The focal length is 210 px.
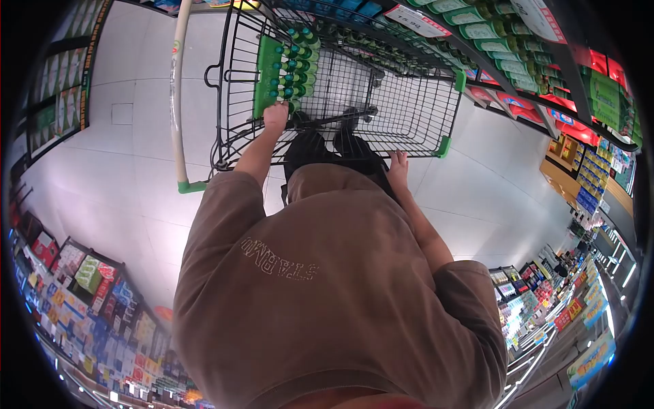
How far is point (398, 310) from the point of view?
224mm

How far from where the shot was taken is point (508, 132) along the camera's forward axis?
1330 millimetres

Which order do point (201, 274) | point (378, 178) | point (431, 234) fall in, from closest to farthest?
point (201, 274), point (431, 234), point (378, 178)

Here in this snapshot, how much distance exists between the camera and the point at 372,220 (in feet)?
1.275

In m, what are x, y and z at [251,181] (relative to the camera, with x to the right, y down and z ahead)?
(-0.134, -0.036, 0.346)

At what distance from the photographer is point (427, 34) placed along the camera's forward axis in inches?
13.58

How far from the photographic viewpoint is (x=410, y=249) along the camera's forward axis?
0.363 meters

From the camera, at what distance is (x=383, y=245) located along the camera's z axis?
347 millimetres

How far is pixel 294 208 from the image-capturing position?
1.097 ft

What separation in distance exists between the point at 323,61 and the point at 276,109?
15.07 inches

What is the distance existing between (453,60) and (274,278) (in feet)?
2.606

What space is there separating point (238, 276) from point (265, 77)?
1.873ft

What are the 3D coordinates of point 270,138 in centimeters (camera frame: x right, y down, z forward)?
(-14.4, -15.6, 48.2)

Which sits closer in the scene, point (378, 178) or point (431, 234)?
point (431, 234)

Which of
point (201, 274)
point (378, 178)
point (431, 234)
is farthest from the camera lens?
point (378, 178)

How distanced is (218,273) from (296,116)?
710 millimetres

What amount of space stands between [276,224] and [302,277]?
0.312 feet

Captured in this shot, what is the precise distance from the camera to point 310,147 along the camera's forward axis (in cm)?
116.2

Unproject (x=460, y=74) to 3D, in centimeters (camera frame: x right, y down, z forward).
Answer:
(44.5, -43.5, 51.2)

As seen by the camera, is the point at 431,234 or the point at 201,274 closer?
the point at 201,274

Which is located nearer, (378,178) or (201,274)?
(201,274)

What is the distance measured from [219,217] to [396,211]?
34.7 centimetres

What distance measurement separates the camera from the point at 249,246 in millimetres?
236
